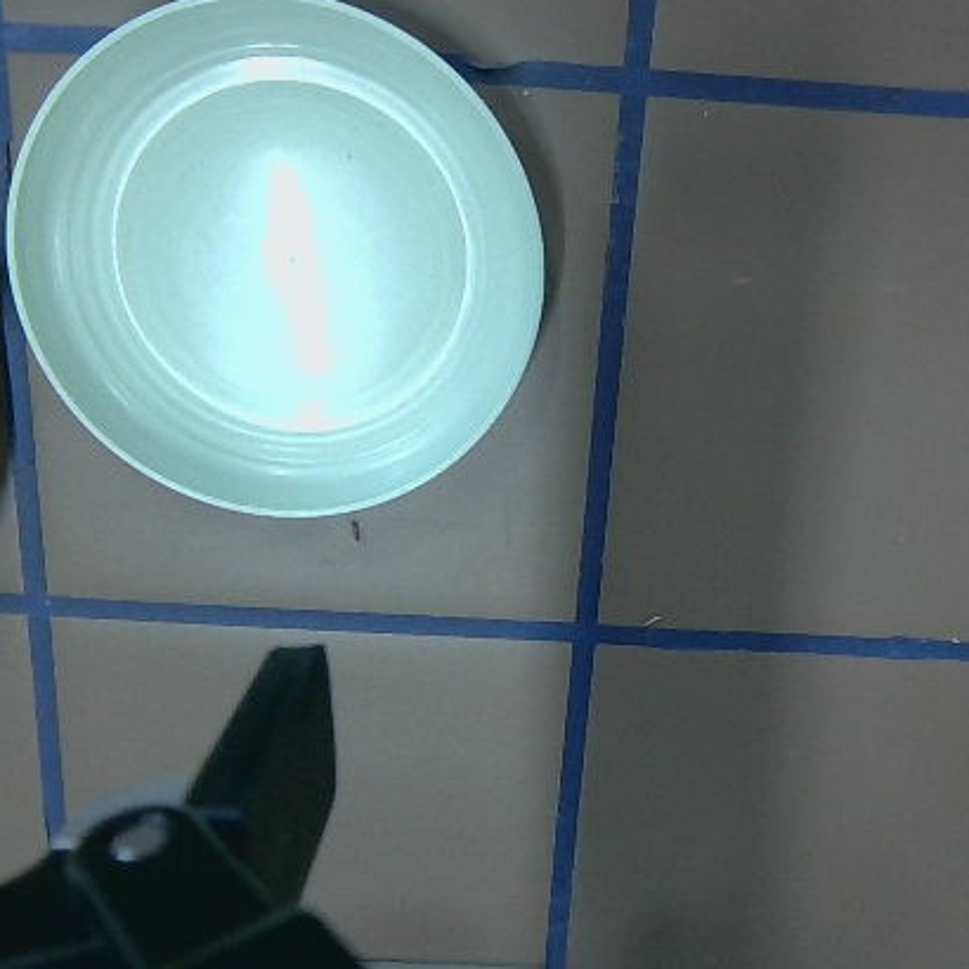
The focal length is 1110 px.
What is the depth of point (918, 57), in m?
0.415
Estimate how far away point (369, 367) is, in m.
0.439
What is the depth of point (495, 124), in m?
0.395
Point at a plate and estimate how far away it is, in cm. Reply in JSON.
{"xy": [275, 235], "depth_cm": 42.3}
